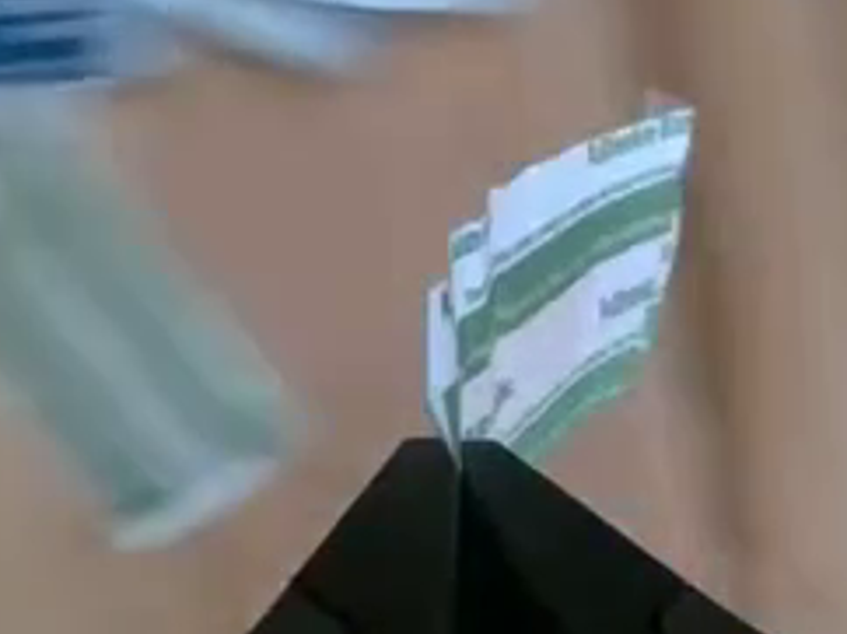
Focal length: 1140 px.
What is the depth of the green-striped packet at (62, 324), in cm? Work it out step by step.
True size ≈ 3.6 cm
Endpoints: (2, 373), (160, 246)
Apparent size = √((160 - 2)² + (373 - 246)²) = 203 px
Depth = focal length × true size / apparent size = 1140 × 3.6 / 203 = 20.2 cm
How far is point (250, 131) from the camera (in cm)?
21.7
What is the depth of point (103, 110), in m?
0.21
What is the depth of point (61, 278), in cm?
20.5
